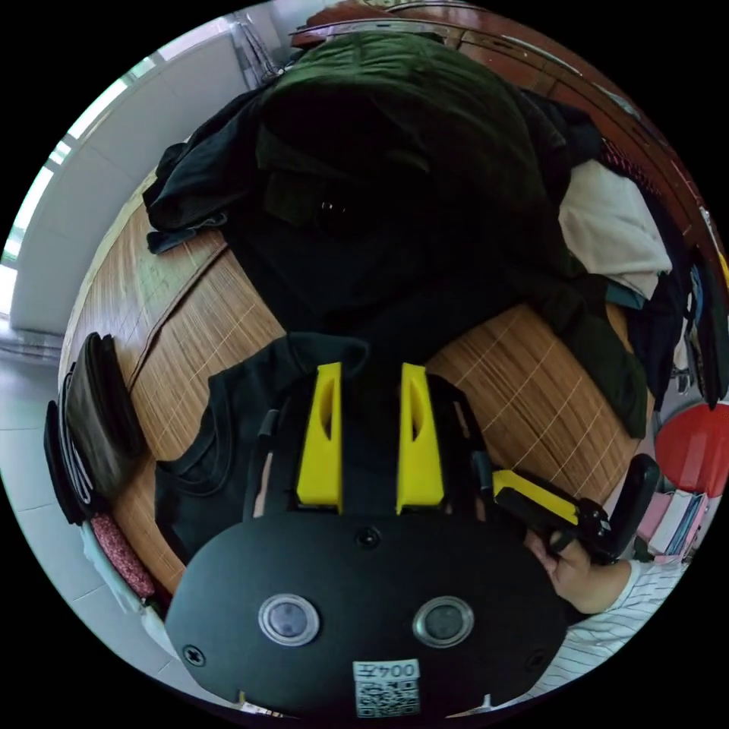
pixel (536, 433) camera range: 0.224 meters
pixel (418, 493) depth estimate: 0.063 meters
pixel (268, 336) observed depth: 0.250 meters
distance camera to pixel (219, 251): 0.267 meters
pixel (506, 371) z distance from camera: 0.235 meters
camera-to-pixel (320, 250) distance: 0.228 meters
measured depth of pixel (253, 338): 0.251 meters
